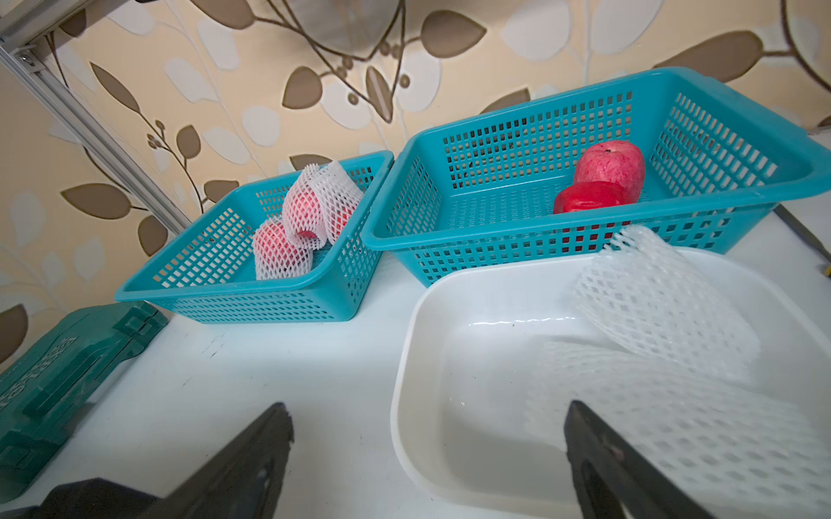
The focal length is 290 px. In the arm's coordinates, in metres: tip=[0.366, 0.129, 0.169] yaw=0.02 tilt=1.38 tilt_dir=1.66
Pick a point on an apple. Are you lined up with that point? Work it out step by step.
Apple: at (610, 161)
Going straight down, the gripper lands: below the picture
Error right in the picture ~ 0.179 m
Error up in the picture ~ 0.254 m
Picture right, in the arm's axes = (cos(yaw), sin(yaw)) = (cos(0.02), sin(0.02)) = (1.000, 0.020)
Picture up, in the arm's axes = (-sin(yaw), cos(yaw)) = (-0.020, 1.000)
Move = error right * picture right + error up * picture up = 0.179 * (1.000, 0.020) + 0.254 * (-0.020, 1.000) = (0.174, 0.258) m
Goal = tip + move = (0.366, 0.129) + (0.174, 0.258) = (0.540, 0.387) m
Length of the move = sqrt(0.174**2 + 0.258**2) = 0.311 m
Lined up (within 0.02 m)? 0.311 >= 0.02, so no
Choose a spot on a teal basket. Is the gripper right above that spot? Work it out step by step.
Teal basket: at (463, 208)
Going straight down, the gripper lands: below the picture
Error right in the picture ~ 0.018 m
Error up in the picture ~ 0.362 m
Picture right, in the arm's axes = (cos(yaw), sin(yaw)) = (cos(0.02), sin(0.02)) = (1.000, 0.020)
Picture up, in the arm's axes = (-sin(yaw), cos(yaw)) = (-0.020, 1.000)
Move = error right * picture right + error up * picture up = 0.018 * (1.000, 0.020) + 0.362 * (-0.020, 1.000) = (0.011, 0.362) m
Goal = tip + move = (0.366, 0.129) + (0.011, 0.362) = (0.377, 0.491) m
Length of the move = sqrt(0.011**2 + 0.362**2) = 0.362 m
Lined up (within 0.02 m)? 0.362 >= 0.02, so no
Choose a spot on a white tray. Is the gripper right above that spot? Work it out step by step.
White tray: at (486, 318)
Going straight down, the gripper lands: below the picture
Error right in the picture ~ 0.020 m
Error up in the picture ~ 0.152 m
Picture right, in the arm's axes = (cos(yaw), sin(yaw)) = (cos(0.02), sin(0.02)) = (1.000, 0.020)
Picture up, in the arm's axes = (-sin(yaw), cos(yaw)) = (-0.020, 1.000)
Move = error right * picture right + error up * picture up = 0.020 * (1.000, 0.020) + 0.152 * (-0.020, 1.000) = (0.017, 0.152) m
Goal = tip + move = (0.366, 0.129) + (0.017, 0.152) = (0.383, 0.281) m
Length of the move = sqrt(0.017**2 + 0.152**2) = 0.153 m
Lined up (within 0.02 m)? 0.153 >= 0.02, so no
